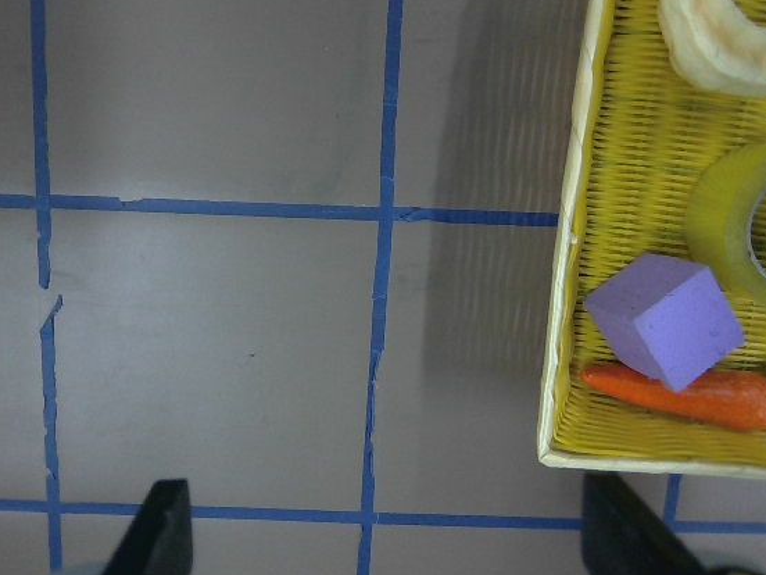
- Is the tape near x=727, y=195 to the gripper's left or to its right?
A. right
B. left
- A
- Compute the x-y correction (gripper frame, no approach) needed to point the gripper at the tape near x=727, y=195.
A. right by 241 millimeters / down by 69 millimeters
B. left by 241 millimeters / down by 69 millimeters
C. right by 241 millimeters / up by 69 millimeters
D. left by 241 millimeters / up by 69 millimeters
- C
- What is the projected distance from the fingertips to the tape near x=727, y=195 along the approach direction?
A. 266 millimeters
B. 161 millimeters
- A
